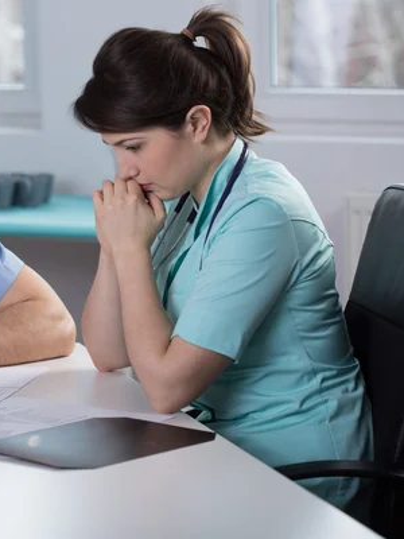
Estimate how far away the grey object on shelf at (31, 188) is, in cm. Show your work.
Endpoints: (15, 190), (52, 190)
Physical size ≈ 6.9 cm
Size in pixels = 52 − 15 = 37 px
Focal length ≈ 1890 px
Depth = focal length × physical size / size in pixels = 1890 × 6.9 / 37 = 352.5 cm
